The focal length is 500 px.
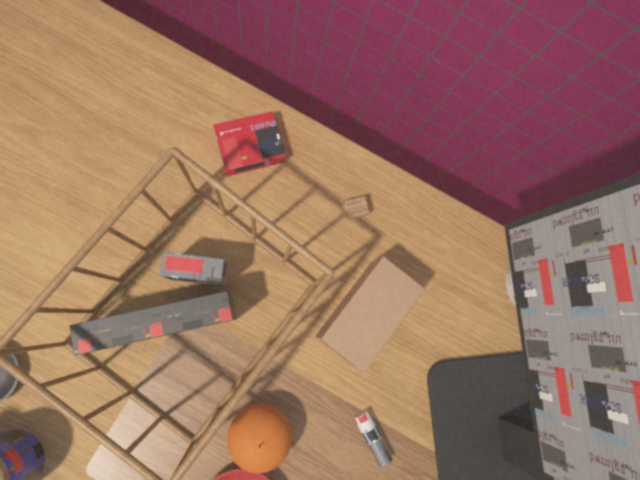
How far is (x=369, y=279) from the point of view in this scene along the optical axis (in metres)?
0.625

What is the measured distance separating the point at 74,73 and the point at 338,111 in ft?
1.454

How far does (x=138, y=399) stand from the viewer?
0.636m

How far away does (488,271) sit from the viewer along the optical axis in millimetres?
724

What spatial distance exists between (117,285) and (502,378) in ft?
1.750

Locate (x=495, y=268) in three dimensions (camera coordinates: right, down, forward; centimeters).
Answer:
(25.4, 4.1, 72.6)

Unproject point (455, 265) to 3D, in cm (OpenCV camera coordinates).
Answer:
(19.4, 3.7, 72.0)

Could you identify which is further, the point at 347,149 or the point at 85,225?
the point at 347,149

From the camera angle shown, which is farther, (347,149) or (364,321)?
(347,149)

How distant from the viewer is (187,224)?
686 mm

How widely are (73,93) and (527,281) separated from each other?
639 millimetres

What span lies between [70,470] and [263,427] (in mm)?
255

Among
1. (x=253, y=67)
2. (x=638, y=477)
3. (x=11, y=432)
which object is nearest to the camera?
(x=638, y=477)

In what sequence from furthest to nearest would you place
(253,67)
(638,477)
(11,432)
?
(253,67) > (11,432) > (638,477)

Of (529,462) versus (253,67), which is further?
(253,67)

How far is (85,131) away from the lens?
68.9 cm

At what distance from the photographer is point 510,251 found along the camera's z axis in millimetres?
597

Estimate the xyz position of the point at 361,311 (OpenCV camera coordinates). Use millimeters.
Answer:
(51, 88, 618)

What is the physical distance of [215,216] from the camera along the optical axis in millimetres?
692

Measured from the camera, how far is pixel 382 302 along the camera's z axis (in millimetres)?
623

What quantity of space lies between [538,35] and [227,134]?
39.4 centimetres

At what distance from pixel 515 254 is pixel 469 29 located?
26.4 cm

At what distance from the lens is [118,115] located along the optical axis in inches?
27.45
